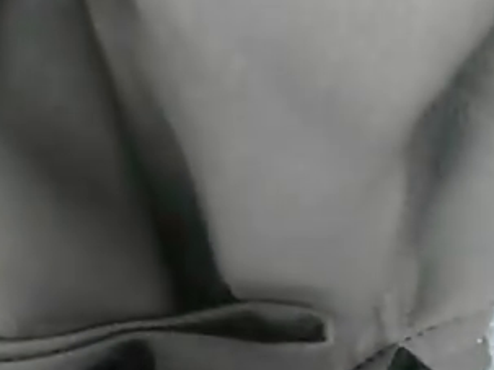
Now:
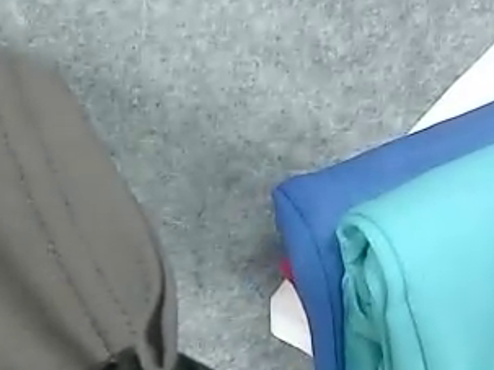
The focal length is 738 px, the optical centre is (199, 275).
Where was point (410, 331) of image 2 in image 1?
out of view
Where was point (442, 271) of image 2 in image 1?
out of view
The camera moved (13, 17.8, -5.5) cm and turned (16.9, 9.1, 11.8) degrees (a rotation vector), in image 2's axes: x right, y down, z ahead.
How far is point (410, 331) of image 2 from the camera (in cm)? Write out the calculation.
Match in image 1: out of view, so can't triangulate
Depth ≈ 17.6 cm
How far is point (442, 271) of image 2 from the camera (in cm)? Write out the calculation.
Match in image 1: out of view, so can't triangulate
Depth ≈ 18.0 cm
